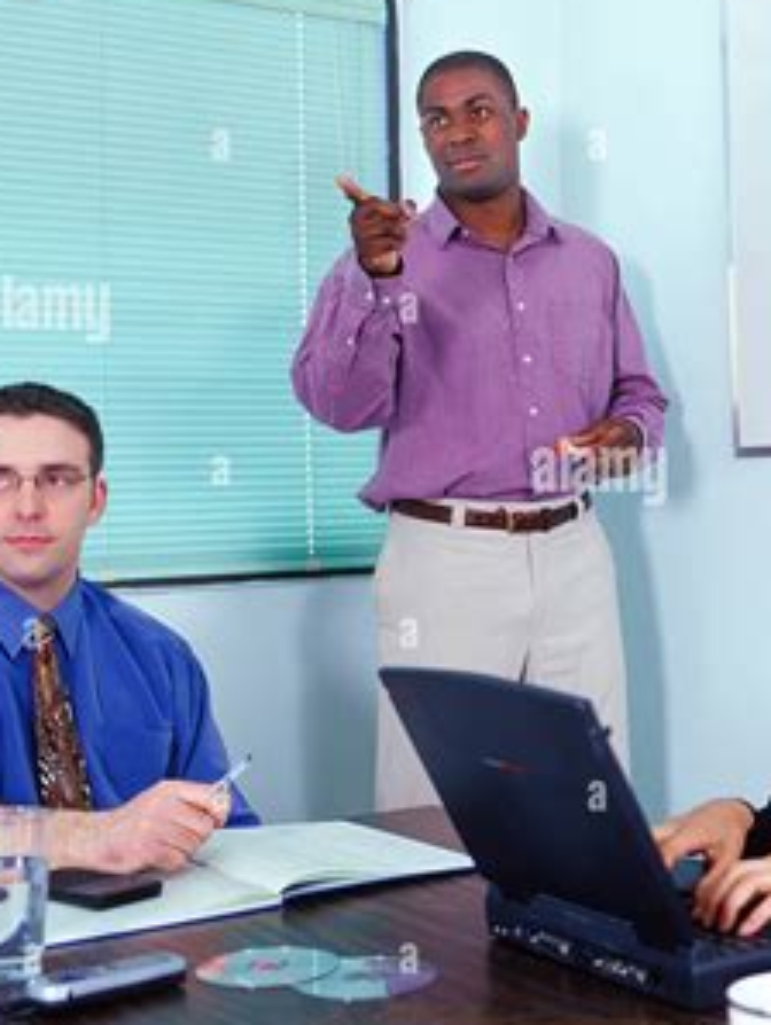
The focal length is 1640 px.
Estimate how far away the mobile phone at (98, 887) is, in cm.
142.5
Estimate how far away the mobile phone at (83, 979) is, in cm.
115.2
